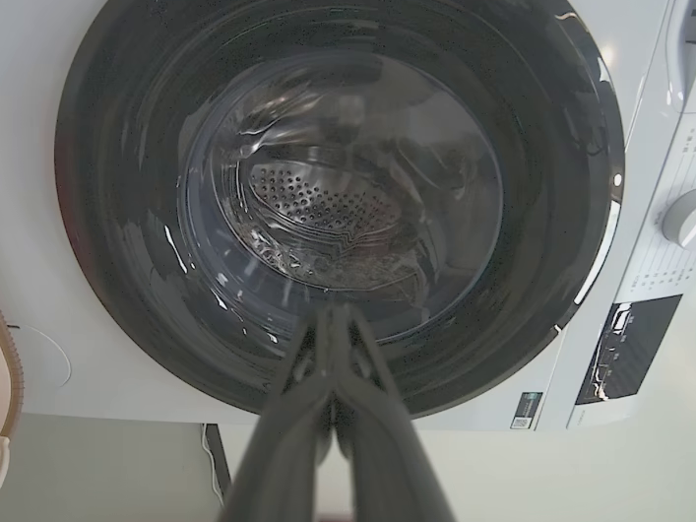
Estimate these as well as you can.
- In this image, which is closer: the spot at pixel [422, 178] or the spot at pixel [154, 26]? Tell me briefly.
- The spot at pixel [154, 26] sits closer.
- Is it the case that the spot at pixel [656, 171] is closer to the camera than the spot at pixel [106, 507]? Write 1 for yes and 0 for no.
- 1
- how far is the spot at pixel [460, 226] from the spot at pixel [154, 26] in real life
Tell me briefly.
- I get 317mm.
- Determine whether the spot at pixel [460, 226] is positioned at a distance of less than 220mm from the camera. Write 1 for yes and 0 for no.
- 0
- What's the as-the-crow-flies distance from the spot at pixel [656, 171] to the spot at pixel [234, 313]? Tell me briefly.
- Roughly 425mm.
- What's the distance between the spot at pixel [106, 507] and the spot at pixel [422, 178]? Tell me briefly.
- It comes to 915mm.
